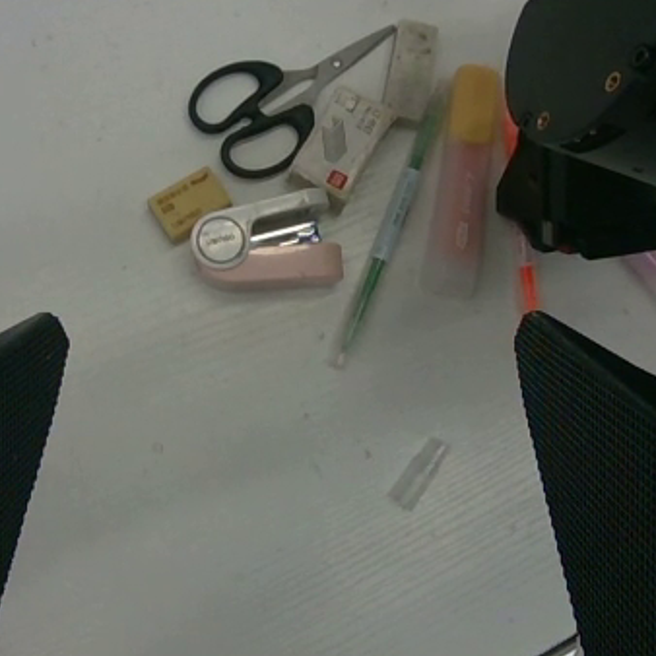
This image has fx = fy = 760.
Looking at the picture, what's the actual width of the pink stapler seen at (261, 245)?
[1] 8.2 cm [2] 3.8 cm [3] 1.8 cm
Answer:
2
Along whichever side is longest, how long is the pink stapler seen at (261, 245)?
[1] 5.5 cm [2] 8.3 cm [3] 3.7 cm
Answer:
1
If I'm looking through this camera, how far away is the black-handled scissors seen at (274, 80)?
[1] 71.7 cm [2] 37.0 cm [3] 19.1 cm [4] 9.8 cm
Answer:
2
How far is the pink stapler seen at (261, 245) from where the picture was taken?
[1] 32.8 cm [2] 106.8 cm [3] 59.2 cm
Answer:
1
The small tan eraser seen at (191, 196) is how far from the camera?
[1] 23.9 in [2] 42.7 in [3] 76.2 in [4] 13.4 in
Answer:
4
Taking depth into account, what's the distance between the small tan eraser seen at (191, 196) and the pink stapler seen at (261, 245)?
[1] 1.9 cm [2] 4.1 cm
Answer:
2
